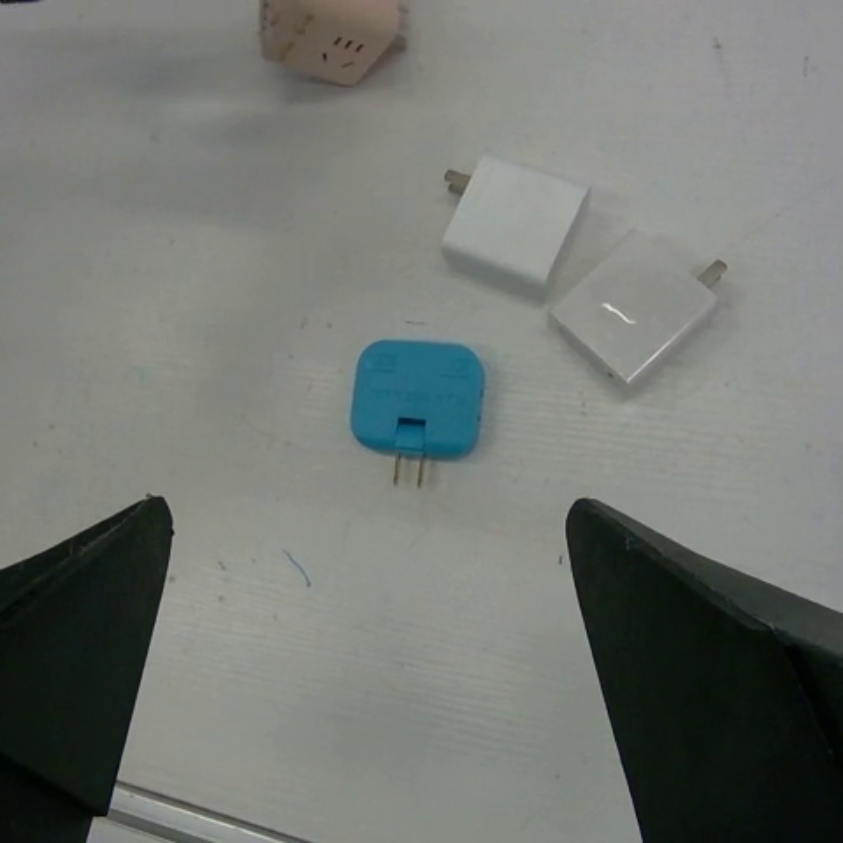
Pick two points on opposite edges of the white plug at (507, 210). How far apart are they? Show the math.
Actual size ≈ 5.5 cm
Endpoints: (485, 278), (523, 166)
Size in pixels = √((523 − 485)² + (278 − 166)²) = 118 px
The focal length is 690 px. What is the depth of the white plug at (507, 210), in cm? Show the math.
Depth = focal length × actual size ÷ size in pixels = 690 × 5.5 ÷ 118 = 32.2 cm
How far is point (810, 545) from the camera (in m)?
0.310
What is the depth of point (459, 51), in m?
0.382
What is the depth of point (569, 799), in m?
0.322
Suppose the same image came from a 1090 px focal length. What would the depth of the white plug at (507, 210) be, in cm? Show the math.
Depth = focal length × actual size ÷ size in pixels = 1090 × 5.5 ÷ 118 = 50.8 cm
